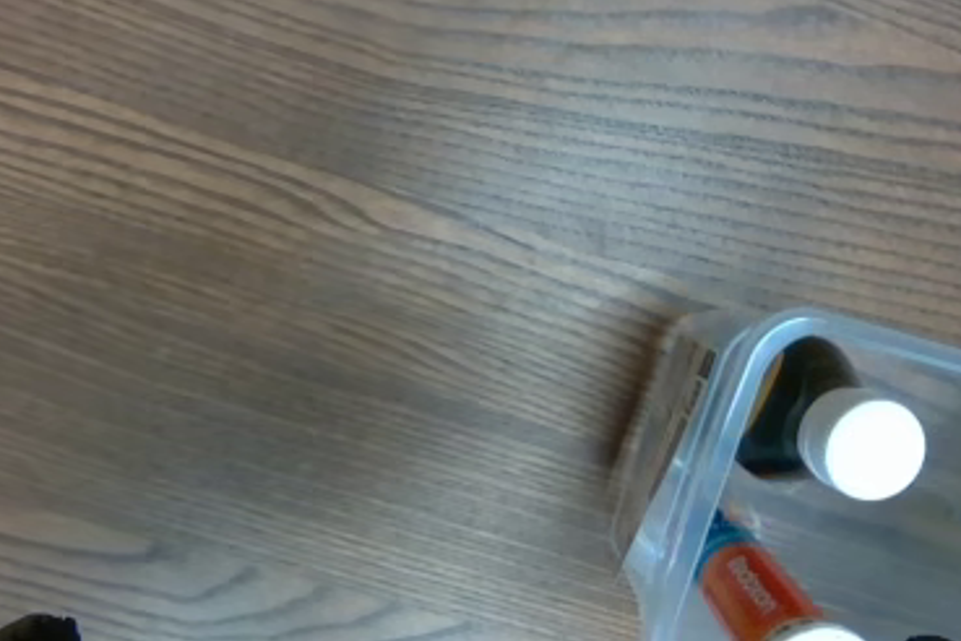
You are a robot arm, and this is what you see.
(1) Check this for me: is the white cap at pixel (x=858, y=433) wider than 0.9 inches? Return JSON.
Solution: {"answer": true}
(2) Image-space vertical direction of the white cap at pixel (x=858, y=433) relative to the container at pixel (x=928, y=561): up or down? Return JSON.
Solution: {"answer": "up"}
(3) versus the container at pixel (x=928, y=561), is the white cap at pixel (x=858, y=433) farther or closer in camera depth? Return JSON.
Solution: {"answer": "closer"}
